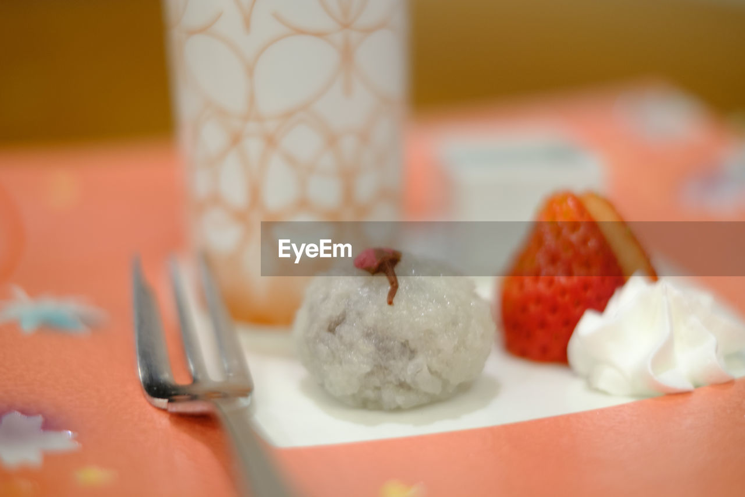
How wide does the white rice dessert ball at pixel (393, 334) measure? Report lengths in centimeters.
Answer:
I'd put it at 4.1 centimeters.
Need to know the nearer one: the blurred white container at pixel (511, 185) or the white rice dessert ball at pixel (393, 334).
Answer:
The white rice dessert ball is closest.
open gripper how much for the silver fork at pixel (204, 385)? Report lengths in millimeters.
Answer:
Just about 21 millimeters.
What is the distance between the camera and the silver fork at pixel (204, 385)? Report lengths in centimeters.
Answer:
Approximately 22.3 centimeters.
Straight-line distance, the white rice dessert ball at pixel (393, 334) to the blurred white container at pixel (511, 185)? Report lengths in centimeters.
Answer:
approx 11.8 centimeters
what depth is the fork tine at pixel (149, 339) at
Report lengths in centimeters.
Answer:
The fork tine at pixel (149, 339) sits about 24.1 centimeters away.
